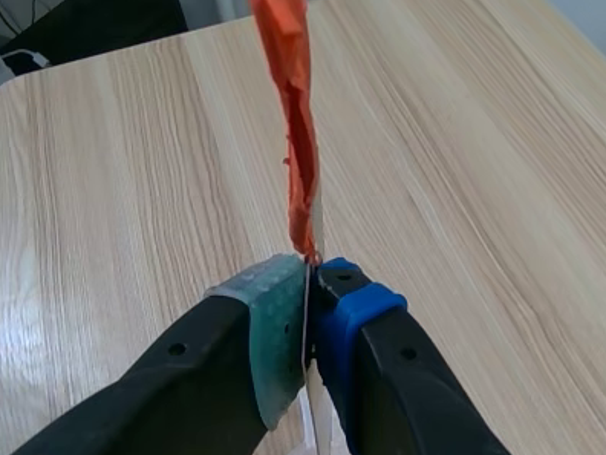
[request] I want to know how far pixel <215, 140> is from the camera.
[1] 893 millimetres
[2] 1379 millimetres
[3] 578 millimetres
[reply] [3]
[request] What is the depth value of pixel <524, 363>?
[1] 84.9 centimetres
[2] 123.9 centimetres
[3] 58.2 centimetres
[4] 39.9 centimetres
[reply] [4]
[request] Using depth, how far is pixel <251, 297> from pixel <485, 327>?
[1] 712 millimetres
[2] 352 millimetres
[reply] [2]
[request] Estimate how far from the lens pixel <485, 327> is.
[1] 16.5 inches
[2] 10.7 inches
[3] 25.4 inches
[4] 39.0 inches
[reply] [1]
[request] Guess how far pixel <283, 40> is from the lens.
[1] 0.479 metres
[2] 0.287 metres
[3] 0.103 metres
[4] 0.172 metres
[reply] [3]
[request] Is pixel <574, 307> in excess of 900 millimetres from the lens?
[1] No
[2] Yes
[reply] [1]
